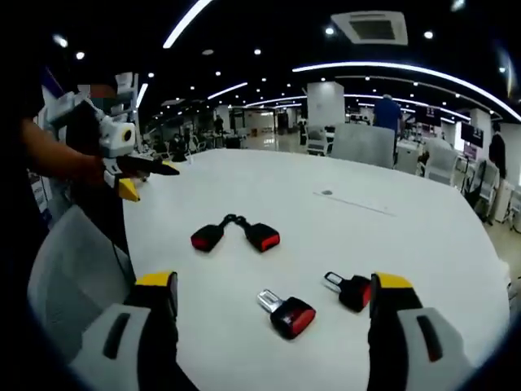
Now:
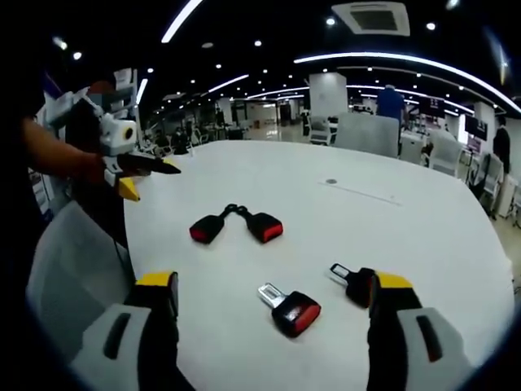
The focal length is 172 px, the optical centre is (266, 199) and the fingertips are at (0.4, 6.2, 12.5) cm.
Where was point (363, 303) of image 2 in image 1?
[356, 308]
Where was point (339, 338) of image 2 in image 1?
[333, 340]
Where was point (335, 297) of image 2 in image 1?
[329, 303]
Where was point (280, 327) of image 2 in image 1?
[278, 329]
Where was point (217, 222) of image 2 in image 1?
[217, 232]
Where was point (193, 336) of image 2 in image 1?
[192, 339]
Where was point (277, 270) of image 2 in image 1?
[275, 277]
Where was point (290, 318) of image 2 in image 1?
[287, 321]
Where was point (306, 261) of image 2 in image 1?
[302, 269]
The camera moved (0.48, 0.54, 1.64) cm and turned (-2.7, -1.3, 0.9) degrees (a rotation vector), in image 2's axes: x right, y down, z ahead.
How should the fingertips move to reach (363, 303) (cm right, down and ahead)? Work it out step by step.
Same point in image 1: (356, 308)
Lens distortion: too large to triangulate
Depth by eye ≈ 17.7 cm
Right of the camera ≈ 13.3 cm
Down from the camera ≈ 14.3 cm
From the fingertips = (right, down, depth) - fingertips = (13.3, 14.3, 17.7) - (0.4, 6.2, 12.5) = (12.9, 8.1, 5.2) cm
Would the fingertips close on that exact spot? no
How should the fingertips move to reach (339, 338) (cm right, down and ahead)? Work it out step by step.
Same point in image 1: (333, 340)
Lens distortion: too large to triangulate
Depth by eye ≈ 14.6 cm
Right of the camera ≈ 9.0 cm
Down from the camera ≈ 17.1 cm
From the fingertips = (right, down, depth) - fingertips = (9.0, 17.1, 14.6) - (0.4, 6.2, 12.5) = (8.6, 10.9, 2.1) cm
Would the fingertips close on that exact spot? no
